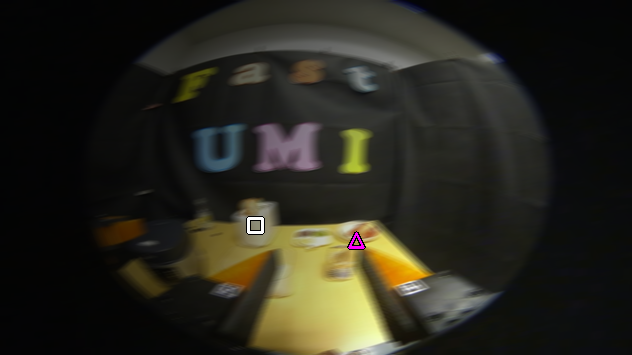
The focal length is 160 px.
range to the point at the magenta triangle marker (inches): 18.4
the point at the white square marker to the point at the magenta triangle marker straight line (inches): 15.4
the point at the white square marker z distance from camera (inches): 22.8
